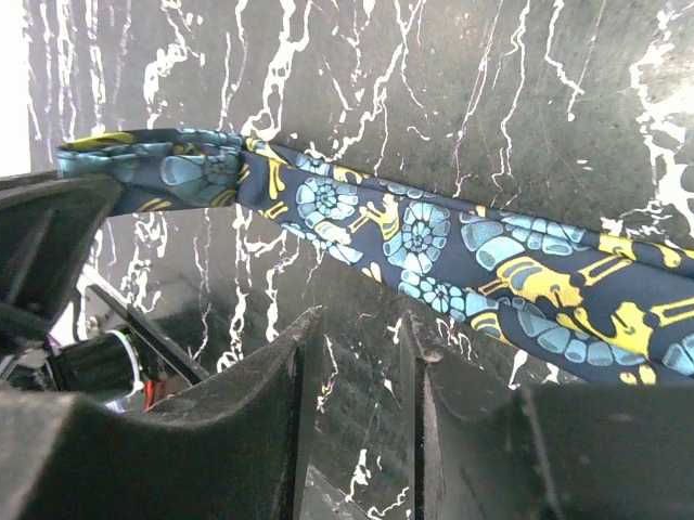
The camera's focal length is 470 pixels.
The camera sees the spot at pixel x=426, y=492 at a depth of 93 millimetres.
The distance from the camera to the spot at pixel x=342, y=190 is 245 millimetres.
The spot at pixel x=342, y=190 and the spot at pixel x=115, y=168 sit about 115 millimetres from each other.
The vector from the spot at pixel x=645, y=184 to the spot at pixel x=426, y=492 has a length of 138 millimetres.
